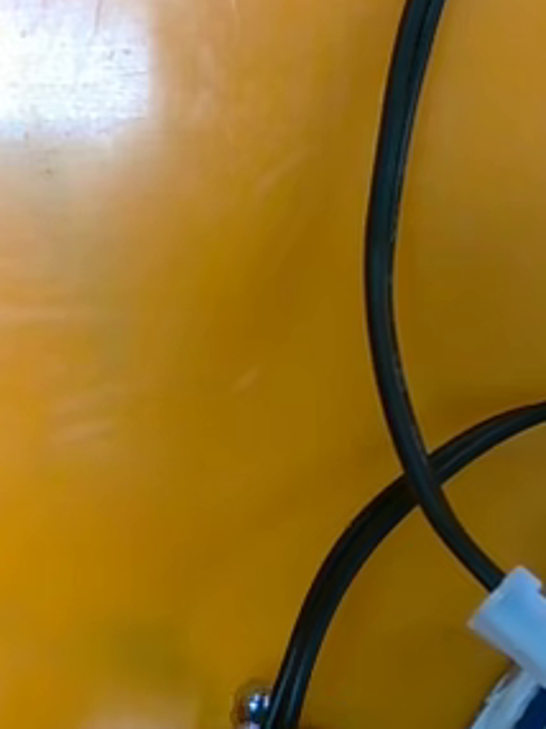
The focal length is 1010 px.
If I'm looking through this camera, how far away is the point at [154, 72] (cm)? 9.0 cm
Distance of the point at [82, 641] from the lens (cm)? 9.9 cm
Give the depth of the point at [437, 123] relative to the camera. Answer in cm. 9.3 cm
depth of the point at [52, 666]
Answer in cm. 9.9 cm
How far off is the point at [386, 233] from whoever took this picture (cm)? 8.7 cm
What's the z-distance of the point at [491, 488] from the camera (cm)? 10.0 cm
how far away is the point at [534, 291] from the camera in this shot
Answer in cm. 9.7 cm
